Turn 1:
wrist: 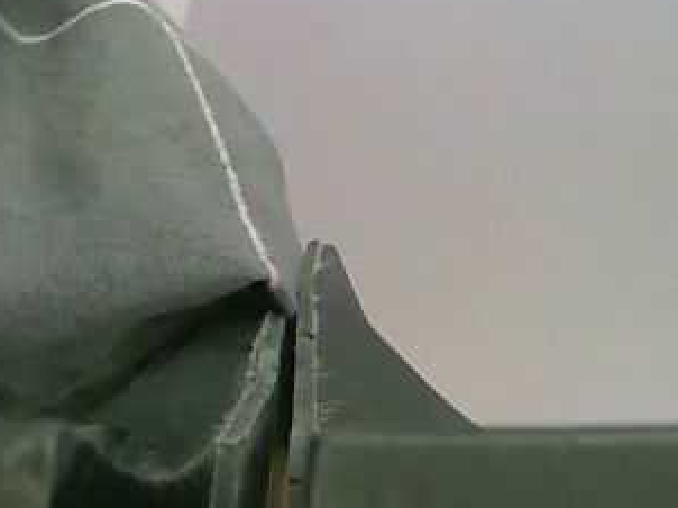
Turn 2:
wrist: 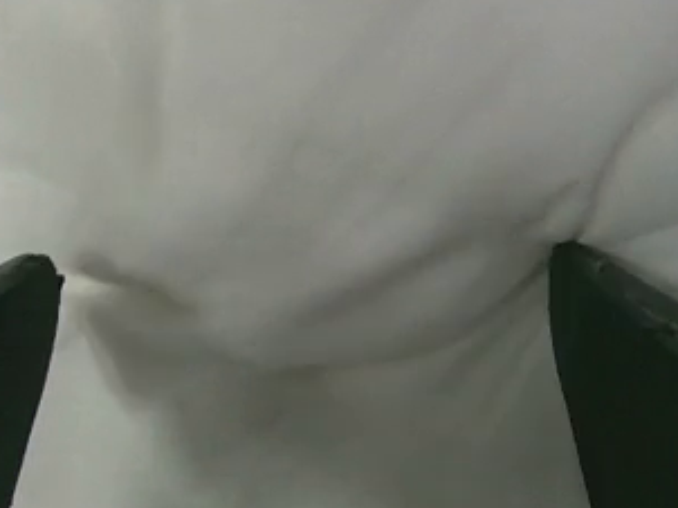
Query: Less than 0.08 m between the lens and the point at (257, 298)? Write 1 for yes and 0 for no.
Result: 0
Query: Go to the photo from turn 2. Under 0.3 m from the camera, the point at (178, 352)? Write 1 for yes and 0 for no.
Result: 1
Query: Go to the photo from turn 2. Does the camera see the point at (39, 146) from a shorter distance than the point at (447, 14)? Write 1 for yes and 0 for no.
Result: 0
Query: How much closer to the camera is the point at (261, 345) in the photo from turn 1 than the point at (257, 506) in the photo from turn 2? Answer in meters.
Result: 0.066 m
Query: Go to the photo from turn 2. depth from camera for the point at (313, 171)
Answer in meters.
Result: Roughly 0.140 m
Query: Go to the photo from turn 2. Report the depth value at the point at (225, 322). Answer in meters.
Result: Roughly 0.156 m
